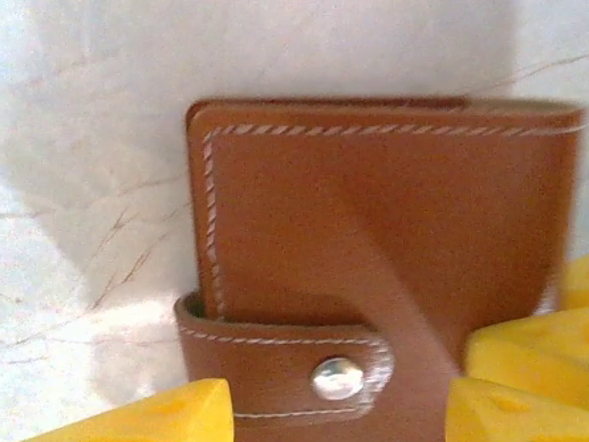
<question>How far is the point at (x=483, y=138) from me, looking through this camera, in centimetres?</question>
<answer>9.2cm or so.</answer>
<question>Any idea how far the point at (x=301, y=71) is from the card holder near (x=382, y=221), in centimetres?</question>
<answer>3.6cm</answer>
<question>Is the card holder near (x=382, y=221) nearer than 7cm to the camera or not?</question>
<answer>no</answer>
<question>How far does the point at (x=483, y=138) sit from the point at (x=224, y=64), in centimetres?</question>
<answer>About 5.2cm.</answer>
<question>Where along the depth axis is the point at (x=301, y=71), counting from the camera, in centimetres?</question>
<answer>Depth: 10.8cm.</answer>
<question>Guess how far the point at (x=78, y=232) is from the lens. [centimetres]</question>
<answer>It's 11.0cm away.</answer>
